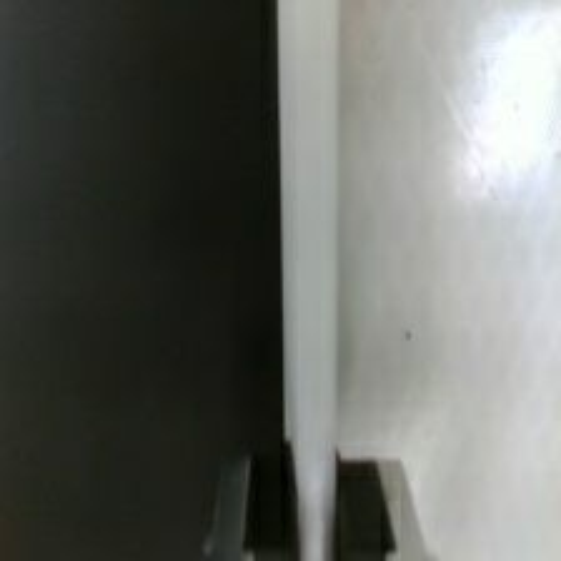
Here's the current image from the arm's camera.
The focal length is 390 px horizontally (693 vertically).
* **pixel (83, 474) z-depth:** 0.14 metres
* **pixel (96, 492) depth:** 0.14 metres
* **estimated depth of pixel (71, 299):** 0.13 metres
